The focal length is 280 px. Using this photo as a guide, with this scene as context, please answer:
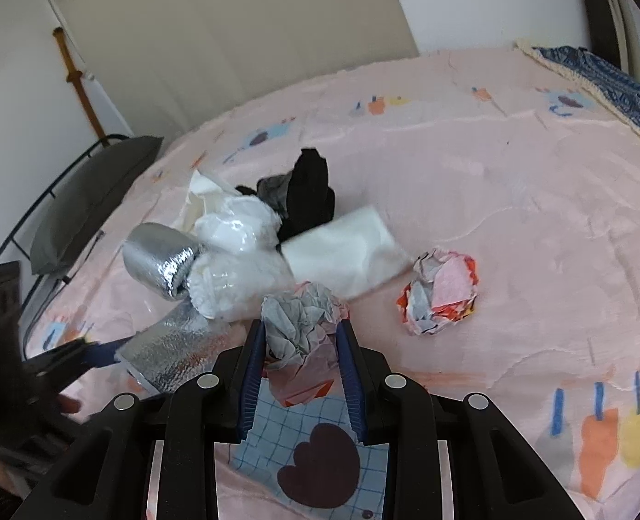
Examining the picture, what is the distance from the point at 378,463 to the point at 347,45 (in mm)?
904

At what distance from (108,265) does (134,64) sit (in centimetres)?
89.6

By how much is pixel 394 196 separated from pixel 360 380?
0.207 meters

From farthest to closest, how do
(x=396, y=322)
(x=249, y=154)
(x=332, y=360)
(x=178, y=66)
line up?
1. (x=178, y=66)
2. (x=249, y=154)
3. (x=396, y=322)
4. (x=332, y=360)

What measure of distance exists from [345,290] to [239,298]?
0.223 ft

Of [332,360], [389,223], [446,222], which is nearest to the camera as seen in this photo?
[332,360]

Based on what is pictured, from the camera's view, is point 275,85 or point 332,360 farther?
point 275,85

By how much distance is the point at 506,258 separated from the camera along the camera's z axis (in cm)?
17.4

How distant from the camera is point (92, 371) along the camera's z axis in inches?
9.36

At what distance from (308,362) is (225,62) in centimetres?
98.0

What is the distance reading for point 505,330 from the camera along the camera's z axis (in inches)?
5.65

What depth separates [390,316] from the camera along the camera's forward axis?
0.181 m

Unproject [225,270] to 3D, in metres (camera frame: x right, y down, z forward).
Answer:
(-0.057, 0.006, 0.165)

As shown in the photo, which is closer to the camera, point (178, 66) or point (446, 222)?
point (446, 222)

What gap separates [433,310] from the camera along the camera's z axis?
0.142m

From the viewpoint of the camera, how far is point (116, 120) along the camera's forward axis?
0.931 m

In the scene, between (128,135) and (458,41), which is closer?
(458,41)

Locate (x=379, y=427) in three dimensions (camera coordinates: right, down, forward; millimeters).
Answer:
(17, 45, 66)

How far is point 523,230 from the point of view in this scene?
18.1 centimetres

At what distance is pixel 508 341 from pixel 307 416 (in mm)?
130

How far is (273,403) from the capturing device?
0.165m

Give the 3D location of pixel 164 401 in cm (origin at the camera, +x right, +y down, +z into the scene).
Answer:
(-4.7, 4.5, 7.1)

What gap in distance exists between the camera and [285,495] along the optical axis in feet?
0.384
